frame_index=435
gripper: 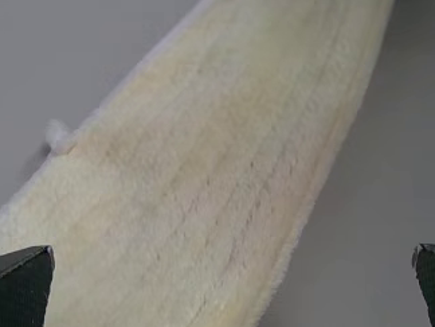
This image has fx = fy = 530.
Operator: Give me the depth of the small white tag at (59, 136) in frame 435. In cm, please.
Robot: Approximately 24.6 cm.
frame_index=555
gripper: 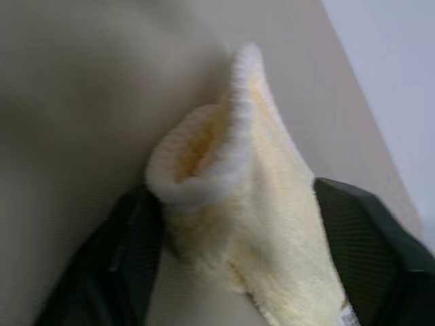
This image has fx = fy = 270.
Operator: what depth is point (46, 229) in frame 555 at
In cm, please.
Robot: 7.0 cm, roughly.
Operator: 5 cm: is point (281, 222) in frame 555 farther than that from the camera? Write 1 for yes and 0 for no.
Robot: 1
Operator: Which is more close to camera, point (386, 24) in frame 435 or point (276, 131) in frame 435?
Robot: Point (276, 131) in frame 435, by the look of it.
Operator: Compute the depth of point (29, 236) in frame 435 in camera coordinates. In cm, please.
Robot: Estimated at 19.7 cm.
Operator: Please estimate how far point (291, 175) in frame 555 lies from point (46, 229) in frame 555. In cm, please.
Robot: I get 12.8 cm.
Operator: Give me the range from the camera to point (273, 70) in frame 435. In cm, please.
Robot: Its depth is about 25.4 cm.
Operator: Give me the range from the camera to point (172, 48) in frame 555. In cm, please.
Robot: It's roughly 12.2 cm from the lens.
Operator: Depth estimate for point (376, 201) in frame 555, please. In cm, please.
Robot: 7.3 cm, roughly.
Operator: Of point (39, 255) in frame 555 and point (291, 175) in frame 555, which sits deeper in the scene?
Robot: Point (291, 175) in frame 555 is deeper.
